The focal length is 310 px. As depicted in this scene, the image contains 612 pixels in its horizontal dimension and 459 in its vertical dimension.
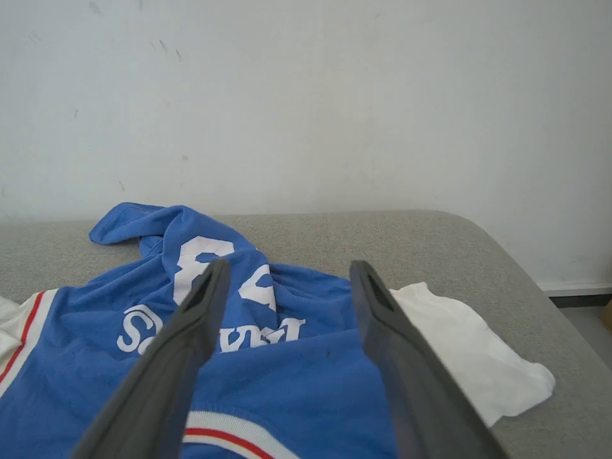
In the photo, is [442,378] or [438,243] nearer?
[442,378]

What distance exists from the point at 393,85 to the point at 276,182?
0.759 ft

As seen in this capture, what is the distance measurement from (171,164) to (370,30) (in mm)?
361

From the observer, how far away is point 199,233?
312 millimetres

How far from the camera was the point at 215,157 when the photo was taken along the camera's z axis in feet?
1.685

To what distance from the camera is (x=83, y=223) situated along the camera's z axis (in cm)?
43.3

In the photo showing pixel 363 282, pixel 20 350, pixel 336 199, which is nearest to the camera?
pixel 363 282

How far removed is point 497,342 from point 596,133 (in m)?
0.472

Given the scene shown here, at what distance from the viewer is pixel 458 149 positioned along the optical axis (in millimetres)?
522

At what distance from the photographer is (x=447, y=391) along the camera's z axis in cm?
6.6

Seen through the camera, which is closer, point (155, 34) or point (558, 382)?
point (558, 382)

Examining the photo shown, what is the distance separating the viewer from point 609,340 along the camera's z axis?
27.26 inches

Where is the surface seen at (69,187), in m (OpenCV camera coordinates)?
(-0.423, -0.074, 0.536)

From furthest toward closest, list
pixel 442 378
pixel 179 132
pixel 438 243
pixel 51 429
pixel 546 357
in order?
pixel 179 132
pixel 438 243
pixel 546 357
pixel 51 429
pixel 442 378

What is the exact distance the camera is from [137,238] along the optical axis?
38.2 cm

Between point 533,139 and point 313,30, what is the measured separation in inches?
15.24

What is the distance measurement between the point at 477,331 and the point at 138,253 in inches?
13.77

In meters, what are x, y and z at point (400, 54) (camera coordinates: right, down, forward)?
(0.128, -0.239, 0.436)

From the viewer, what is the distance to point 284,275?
1.050 feet

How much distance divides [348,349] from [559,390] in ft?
0.554

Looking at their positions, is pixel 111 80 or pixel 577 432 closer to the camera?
pixel 577 432

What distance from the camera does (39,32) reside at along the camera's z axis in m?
0.395

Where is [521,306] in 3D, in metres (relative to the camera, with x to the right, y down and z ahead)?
(0.214, 0.077, 0.324)
